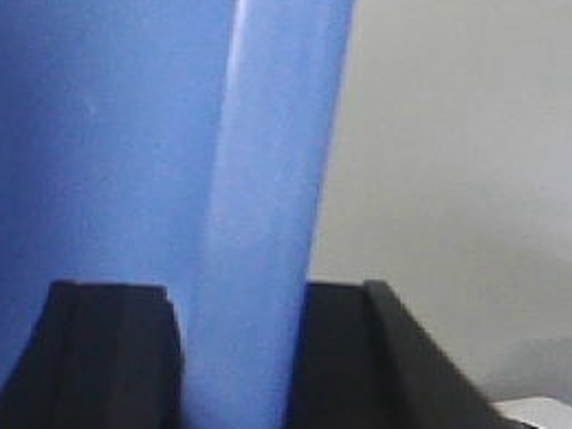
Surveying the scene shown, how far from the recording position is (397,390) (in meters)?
0.095

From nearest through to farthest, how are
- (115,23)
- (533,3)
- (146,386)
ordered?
(146,386) → (115,23) → (533,3)

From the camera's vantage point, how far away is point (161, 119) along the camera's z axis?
15.5cm

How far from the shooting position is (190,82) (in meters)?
0.154

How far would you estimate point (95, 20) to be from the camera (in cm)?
15.6

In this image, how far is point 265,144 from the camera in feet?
0.352

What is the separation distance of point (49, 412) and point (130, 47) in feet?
0.248

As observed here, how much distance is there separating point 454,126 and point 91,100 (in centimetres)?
93.2

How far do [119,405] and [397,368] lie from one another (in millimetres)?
24

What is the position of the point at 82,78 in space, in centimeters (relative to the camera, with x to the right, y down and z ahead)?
(-3.0, -2.0, 16.0)

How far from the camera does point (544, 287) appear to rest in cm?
114.5

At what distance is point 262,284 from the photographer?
0.102 meters

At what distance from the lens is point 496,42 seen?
39.12 inches

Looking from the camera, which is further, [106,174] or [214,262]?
[106,174]

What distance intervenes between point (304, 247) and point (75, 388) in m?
0.025

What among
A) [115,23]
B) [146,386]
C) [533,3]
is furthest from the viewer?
[533,3]

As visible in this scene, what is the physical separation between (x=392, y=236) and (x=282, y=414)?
43.80 inches

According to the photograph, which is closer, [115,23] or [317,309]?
[317,309]

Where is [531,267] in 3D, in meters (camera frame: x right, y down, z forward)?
(0.249, 0.052, 1.145)

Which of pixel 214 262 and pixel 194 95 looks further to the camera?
pixel 194 95

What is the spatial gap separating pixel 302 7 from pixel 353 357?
0.034 meters

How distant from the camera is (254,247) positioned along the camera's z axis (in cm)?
10.3

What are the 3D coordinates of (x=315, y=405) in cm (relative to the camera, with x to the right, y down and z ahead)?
(0.2, 1.6, 9.5)
